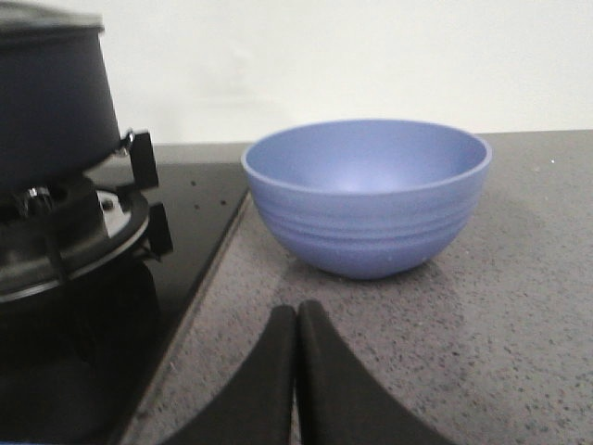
how much further is the spot at (367, 188) than the light blue bowl at (366, 195) from the cam
Give it in millimeters. -> 129 mm
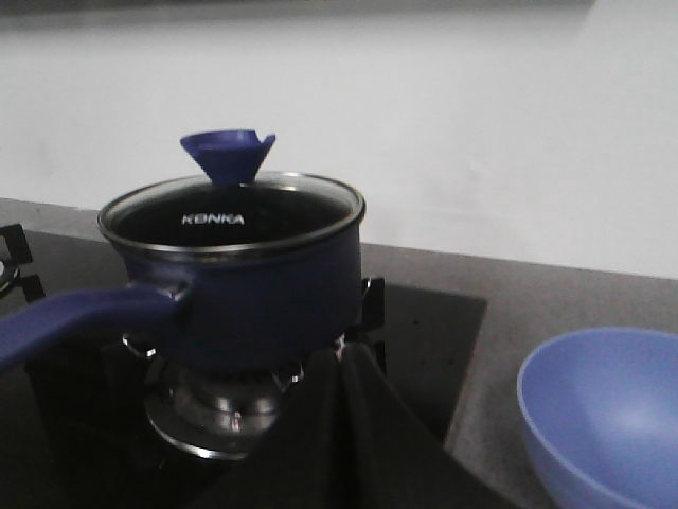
how much further is the lighter blue bowl at (604, 415) than the long blue handle at (79, 319) from the cam
Give it in millimeters. -> 104 mm
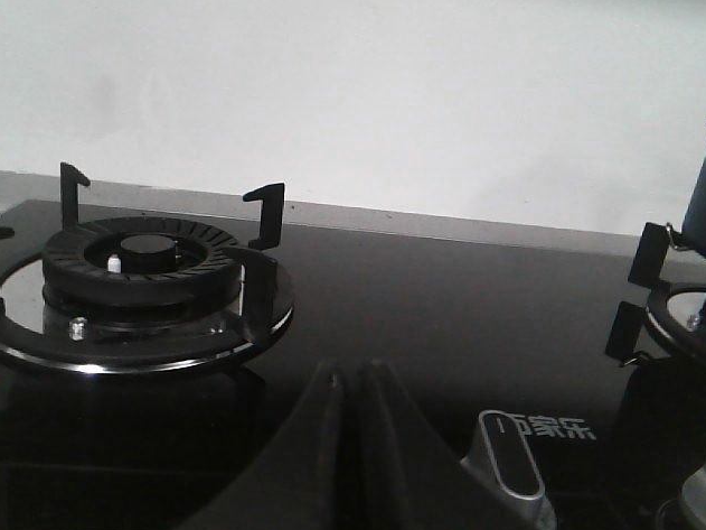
how much further is the empty burner at (135, 273) than the silver knob at (508, 470) from the cam
Give it in millimeters. -> 132 mm
